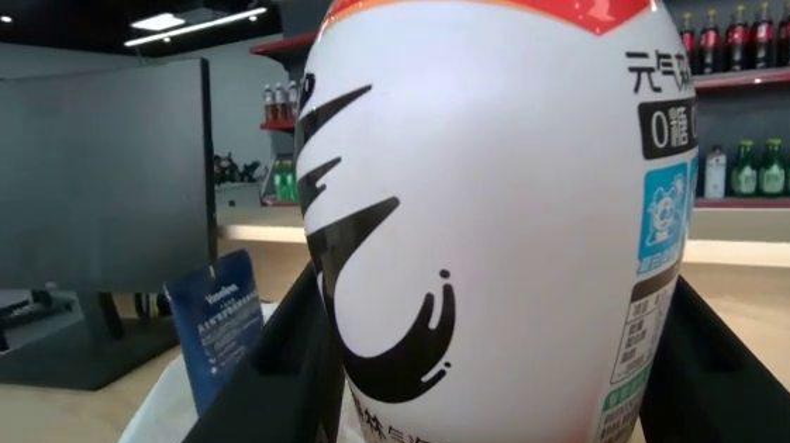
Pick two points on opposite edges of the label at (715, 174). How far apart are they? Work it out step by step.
Actual size ~ 15.6 cm
Endpoints: (715, 155), (715, 197)
Size in the image = 197 - 155 = 42 px
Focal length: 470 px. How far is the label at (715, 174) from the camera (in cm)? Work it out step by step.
Distance from the camera = focal length * actual size / size in the image = 470 * 15.6 / 42 = 174.6 cm
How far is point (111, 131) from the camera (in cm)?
63.2
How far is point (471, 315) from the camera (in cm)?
6.8
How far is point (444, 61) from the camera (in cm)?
6.0
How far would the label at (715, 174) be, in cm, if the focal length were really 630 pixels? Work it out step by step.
Distance from the camera = focal length * actual size / size in the image = 630 * 15.6 / 42 = 234.0 cm
